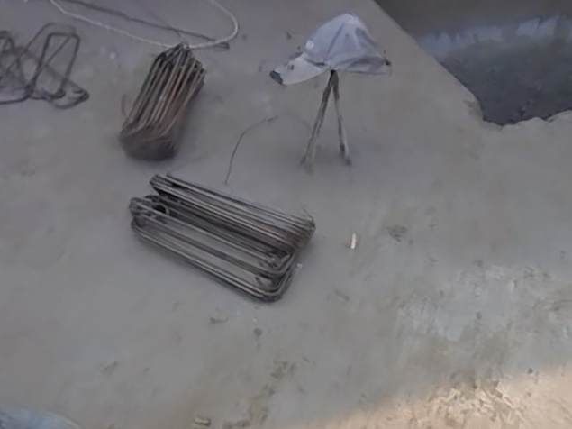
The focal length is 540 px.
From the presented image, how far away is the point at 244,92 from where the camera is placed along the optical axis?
5.684 ft

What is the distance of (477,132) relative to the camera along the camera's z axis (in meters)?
1.631

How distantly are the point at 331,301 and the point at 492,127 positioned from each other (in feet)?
2.859

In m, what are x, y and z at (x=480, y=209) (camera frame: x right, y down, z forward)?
(0.515, -0.013, 1.431)

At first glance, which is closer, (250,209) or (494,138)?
(250,209)

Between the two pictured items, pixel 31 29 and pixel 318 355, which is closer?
pixel 318 355

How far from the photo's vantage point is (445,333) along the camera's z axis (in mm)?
1129

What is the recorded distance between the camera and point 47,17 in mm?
1973

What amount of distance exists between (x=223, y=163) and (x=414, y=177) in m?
0.538

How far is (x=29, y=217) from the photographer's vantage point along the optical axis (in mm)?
1275

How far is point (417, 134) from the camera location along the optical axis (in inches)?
63.23

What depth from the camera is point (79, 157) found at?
1.449 m

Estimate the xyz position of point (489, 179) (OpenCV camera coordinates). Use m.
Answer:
(0.551, -0.094, 1.462)

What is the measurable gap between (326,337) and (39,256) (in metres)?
0.660

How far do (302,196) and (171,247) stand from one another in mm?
353

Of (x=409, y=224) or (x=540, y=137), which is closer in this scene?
(x=409, y=224)

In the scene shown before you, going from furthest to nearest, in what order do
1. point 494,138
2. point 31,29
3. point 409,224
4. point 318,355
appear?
point 31,29, point 494,138, point 409,224, point 318,355

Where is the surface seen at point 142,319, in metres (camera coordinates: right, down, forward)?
(-0.297, 0.218, 1.121)

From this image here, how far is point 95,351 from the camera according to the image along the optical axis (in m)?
1.047

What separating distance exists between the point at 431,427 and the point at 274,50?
1479 mm

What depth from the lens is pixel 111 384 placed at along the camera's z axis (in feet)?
3.303

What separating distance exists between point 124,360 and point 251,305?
27.4cm

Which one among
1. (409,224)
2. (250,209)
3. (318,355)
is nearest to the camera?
(318,355)
